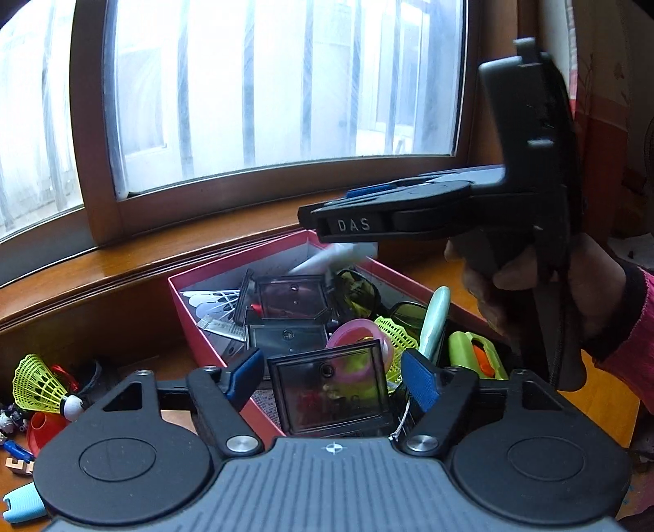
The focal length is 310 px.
- the spot at column 307, row 231 distance from lens: 34 centimetres
- the spot at column 182, row 133 to the spot at column 492, row 86 straight line: 48 centimetres
- the spot at column 384, row 260–the spot at column 562, row 323 distance: 35 centimetres
